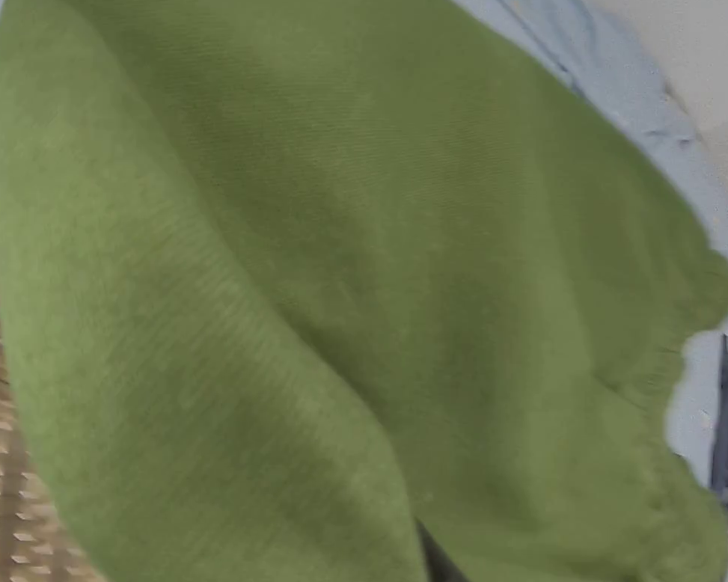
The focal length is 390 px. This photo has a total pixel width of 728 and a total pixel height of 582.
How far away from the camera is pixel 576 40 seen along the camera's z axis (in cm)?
46.3

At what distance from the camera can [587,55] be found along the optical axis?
0.474 metres

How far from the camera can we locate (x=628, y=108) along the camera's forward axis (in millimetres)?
514

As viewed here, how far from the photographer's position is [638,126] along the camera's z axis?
52.7 cm

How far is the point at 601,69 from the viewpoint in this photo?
48.5cm

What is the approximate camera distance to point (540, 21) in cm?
44.5

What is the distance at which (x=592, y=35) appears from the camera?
467 millimetres

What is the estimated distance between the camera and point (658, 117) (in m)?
0.568
